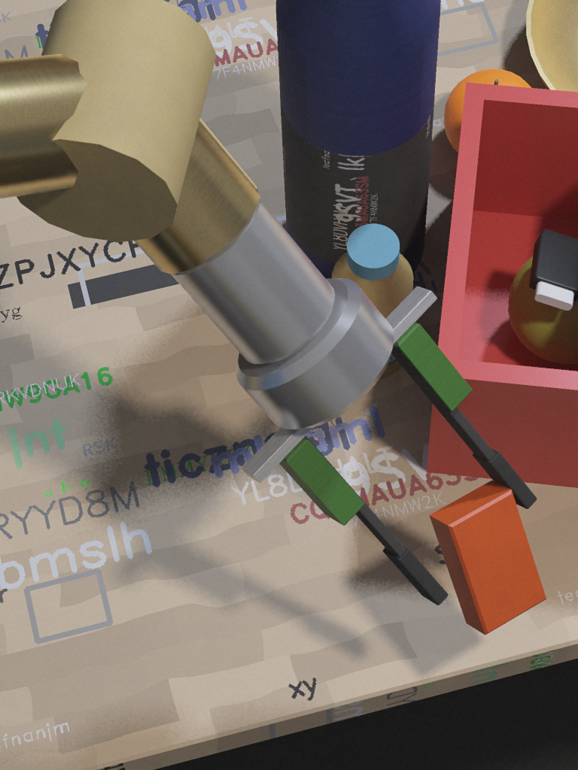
Ranking the spot at pixel (187,365) and the block at (488,556) by depth, the farther comes out as the spot at pixel (187,365).
Going straight from the plug at (555,270) to the block at (488,556) covers 20.3 centimetres.
The distance between the camera and the plug at (555,270) comes out to 108.0 centimetres.
